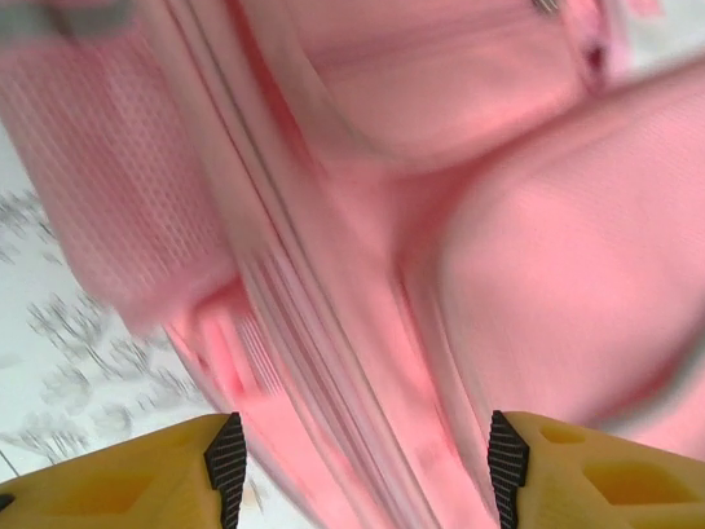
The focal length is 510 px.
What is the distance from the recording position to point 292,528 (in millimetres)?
249

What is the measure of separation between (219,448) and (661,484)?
6.4 centimetres

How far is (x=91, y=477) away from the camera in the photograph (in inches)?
2.78

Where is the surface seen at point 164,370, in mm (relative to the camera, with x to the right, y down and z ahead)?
(-79, 44, 213)

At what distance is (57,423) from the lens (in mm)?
196

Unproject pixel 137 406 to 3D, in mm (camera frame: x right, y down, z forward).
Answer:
(-88, 59, 209)

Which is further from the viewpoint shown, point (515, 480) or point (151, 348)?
point (151, 348)

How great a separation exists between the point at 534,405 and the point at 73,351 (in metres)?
0.171

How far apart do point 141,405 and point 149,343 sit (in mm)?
26

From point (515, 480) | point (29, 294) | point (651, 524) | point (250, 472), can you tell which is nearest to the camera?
point (651, 524)

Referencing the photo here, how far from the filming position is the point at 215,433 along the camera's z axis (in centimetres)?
8.1

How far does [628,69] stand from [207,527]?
0.717 ft

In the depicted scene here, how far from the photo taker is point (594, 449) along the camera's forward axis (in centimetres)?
7.3

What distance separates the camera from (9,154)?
0.594ft

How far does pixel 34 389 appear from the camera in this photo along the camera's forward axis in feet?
0.628

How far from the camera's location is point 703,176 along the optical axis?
0.670ft

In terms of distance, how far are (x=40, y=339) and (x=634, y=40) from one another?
0.862 ft

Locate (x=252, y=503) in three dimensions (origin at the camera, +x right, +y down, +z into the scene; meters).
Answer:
(-0.046, 0.111, 0.237)

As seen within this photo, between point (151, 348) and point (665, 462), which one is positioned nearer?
point (665, 462)

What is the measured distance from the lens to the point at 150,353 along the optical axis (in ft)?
0.689

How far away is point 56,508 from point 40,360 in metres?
0.153

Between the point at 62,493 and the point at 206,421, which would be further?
the point at 206,421

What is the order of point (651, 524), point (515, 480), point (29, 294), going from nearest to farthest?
point (651, 524), point (515, 480), point (29, 294)
